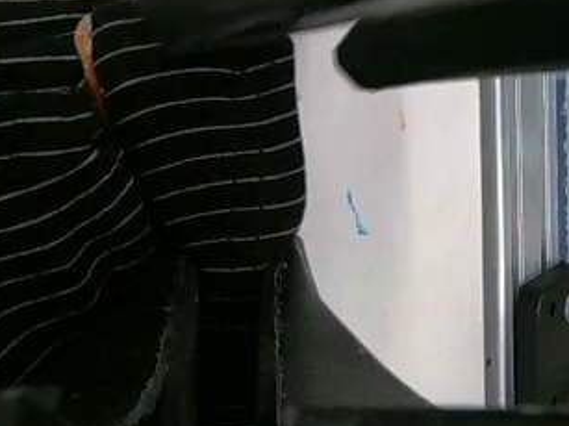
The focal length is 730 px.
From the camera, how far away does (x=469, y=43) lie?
0.14 metres

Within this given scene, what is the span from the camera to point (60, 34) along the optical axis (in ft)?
0.41

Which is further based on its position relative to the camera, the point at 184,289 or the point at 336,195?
the point at 336,195

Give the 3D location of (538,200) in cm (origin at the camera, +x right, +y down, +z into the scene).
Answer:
(10.7, -0.6, 30.6)

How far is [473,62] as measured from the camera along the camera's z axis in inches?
5.58

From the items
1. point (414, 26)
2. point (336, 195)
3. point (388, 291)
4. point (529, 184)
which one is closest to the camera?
point (414, 26)

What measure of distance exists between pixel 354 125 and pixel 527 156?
0.12 meters

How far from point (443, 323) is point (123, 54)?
0.17 metres

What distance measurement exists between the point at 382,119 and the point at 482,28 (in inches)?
3.02

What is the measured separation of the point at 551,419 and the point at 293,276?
0.281 feet

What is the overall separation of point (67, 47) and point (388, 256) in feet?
0.42

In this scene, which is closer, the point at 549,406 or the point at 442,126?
the point at 442,126

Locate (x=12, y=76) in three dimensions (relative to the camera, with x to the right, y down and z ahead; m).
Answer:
(-0.046, -0.023, 0.120)

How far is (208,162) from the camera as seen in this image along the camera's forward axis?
5.15 inches

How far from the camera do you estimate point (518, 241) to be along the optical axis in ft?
0.96

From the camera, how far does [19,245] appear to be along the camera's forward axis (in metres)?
0.12

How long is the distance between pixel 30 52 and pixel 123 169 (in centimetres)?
2.6

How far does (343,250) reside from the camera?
0.21m

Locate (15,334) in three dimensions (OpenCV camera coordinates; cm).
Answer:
(-4.6, 2.0, 12.6)

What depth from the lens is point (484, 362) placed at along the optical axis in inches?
11.34

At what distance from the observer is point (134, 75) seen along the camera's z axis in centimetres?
12.7

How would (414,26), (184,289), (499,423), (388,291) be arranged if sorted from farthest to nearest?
(388,291)
(414,26)
(184,289)
(499,423)

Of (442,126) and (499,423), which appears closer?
(499,423)
